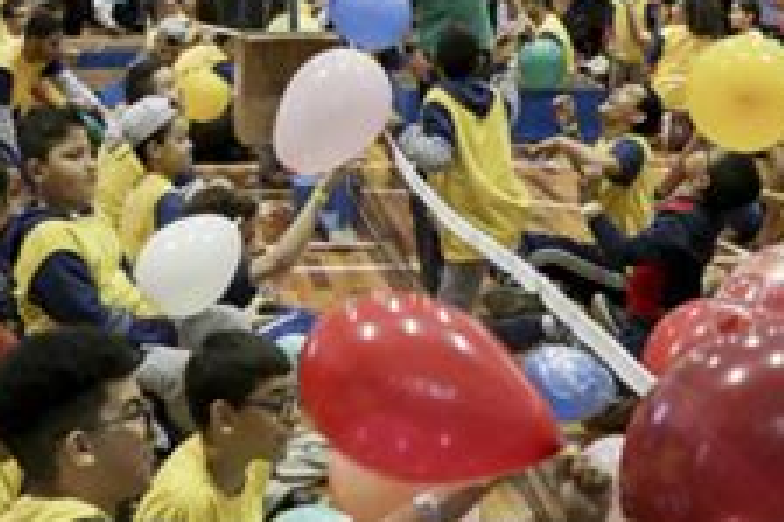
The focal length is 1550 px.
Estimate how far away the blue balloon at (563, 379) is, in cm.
440.6
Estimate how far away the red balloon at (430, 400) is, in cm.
188.1
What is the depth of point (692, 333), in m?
2.684
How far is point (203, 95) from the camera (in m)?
7.512
